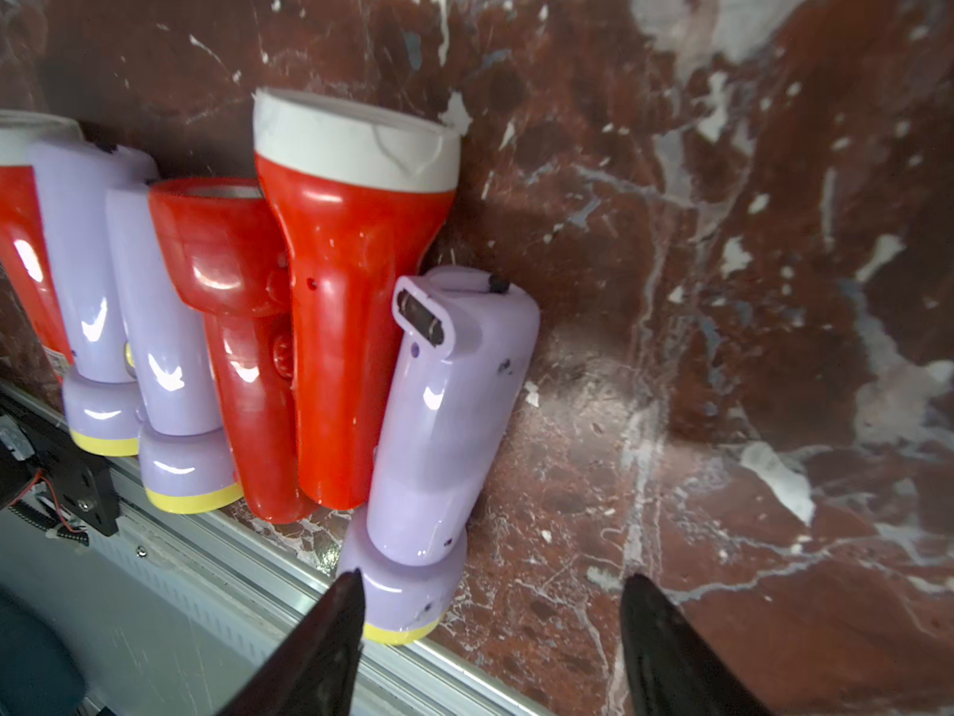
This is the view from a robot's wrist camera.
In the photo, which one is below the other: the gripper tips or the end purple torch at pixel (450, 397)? The gripper tips
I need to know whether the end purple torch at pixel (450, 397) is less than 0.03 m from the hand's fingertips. No
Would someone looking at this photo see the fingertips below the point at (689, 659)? No
